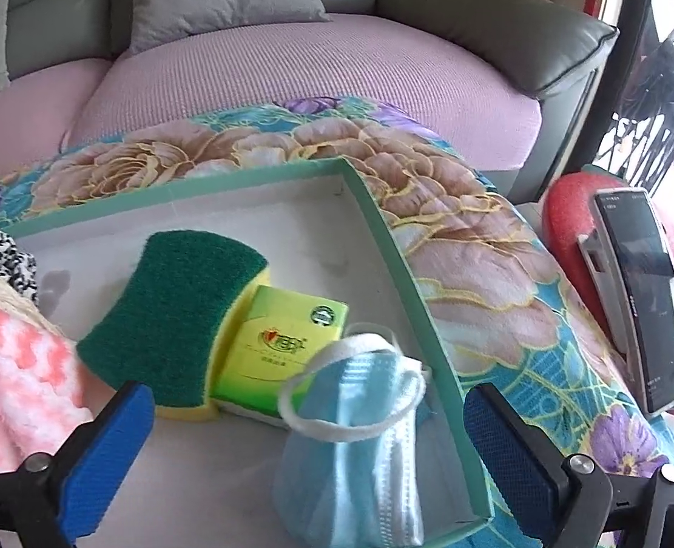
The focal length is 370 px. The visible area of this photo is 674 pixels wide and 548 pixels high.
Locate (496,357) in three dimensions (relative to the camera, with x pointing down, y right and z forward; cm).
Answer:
(4.3, 8.4, 18.0)

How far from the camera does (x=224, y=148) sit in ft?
1.026

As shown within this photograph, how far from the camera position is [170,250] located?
0.615 ft

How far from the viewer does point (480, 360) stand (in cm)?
18.0

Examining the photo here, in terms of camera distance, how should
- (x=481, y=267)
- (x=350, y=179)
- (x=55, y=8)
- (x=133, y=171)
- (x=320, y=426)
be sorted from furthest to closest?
(x=55, y=8), (x=133, y=171), (x=350, y=179), (x=481, y=267), (x=320, y=426)

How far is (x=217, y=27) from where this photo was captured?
58.5 cm

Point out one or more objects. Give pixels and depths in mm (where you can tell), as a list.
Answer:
- green tissue pack (281, 344): 164 mm
- green sponge (178, 314): 165 mm
- leopard-print scrunchie (2, 262): 167 mm
- blue face mask (354, 447): 117 mm
- green-rimmed tray (397, 259): 199 mm
- phone (639, 295)

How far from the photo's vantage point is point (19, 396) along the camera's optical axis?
0.359 ft

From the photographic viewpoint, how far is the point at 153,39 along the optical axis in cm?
55.0

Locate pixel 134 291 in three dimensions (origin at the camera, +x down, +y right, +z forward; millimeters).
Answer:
(9, -102, 170)

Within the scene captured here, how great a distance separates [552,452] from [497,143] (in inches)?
24.87

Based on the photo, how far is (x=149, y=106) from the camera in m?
0.396

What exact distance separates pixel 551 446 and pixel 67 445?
116mm

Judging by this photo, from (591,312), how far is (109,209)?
353 millimetres

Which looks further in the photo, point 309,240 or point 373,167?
point 373,167

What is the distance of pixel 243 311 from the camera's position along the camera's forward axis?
176 mm

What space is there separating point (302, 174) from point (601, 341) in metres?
0.233

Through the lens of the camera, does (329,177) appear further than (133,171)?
No
